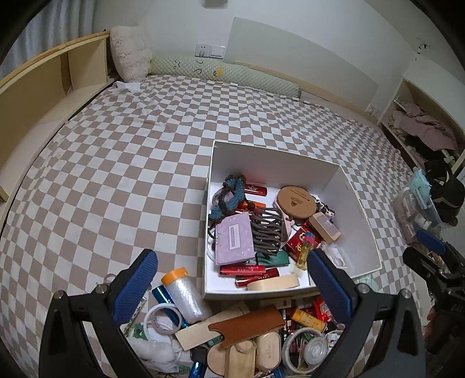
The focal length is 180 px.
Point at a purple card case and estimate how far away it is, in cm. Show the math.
Location: (234, 242)
Edge pixels: (215, 241), (252, 235)
Size in the image = √((252 − 215)² + (241 − 235)²) = 37 px
Actual size ≈ 6.6 cm
Distance from the camera = focal length × actual size / size in the image = 180 × 6.6 / 37 = 32.1 cm
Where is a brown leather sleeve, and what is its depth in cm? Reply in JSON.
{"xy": [267, 319], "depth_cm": 21.6}
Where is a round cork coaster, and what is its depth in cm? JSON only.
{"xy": [296, 201], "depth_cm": 38.9}
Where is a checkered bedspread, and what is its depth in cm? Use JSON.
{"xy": [116, 185], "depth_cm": 34.0}
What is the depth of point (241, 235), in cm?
29.7
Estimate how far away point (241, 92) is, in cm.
76.1
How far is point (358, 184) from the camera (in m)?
0.540
